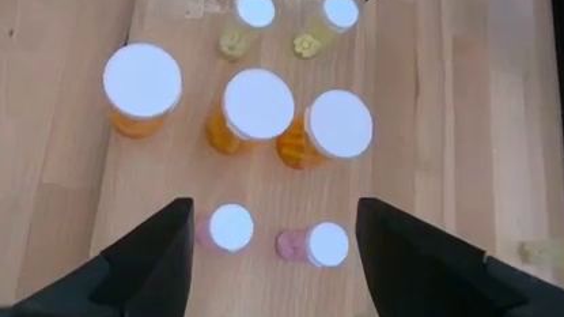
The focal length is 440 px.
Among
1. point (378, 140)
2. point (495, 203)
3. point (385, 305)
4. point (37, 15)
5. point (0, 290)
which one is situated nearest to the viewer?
point (385, 305)

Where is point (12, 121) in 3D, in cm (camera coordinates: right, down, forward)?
(-20.4, -2.8, 31.2)

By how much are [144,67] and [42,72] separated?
0.443ft

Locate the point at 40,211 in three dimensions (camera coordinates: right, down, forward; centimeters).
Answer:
(-17.9, 3.9, 30.7)

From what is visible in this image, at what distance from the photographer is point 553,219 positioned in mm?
496

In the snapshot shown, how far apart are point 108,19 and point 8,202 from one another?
0.169 meters

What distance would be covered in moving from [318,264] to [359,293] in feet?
0.443

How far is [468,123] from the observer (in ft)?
1.581

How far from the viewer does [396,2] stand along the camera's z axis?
0.482 meters

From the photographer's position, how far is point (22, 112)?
12.44 inches

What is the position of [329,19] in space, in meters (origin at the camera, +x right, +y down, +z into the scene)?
(0.032, -0.096, 0.312)

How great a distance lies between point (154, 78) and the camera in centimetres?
25.1

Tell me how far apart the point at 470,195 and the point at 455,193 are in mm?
18

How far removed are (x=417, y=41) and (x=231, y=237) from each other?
331mm

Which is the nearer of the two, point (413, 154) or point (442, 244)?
point (442, 244)

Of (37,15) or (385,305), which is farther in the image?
(37,15)

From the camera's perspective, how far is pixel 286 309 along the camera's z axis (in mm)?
320

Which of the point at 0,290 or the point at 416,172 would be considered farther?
the point at 416,172

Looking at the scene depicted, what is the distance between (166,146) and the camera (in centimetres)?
31.1

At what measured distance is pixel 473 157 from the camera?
1.558 feet

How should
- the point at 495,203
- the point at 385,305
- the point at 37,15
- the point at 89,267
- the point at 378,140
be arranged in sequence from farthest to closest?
the point at 495,203 > the point at 378,140 > the point at 37,15 > the point at 385,305 > the point at 89,267

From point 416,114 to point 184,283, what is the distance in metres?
0.407

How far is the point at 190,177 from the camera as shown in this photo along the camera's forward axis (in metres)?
0.313
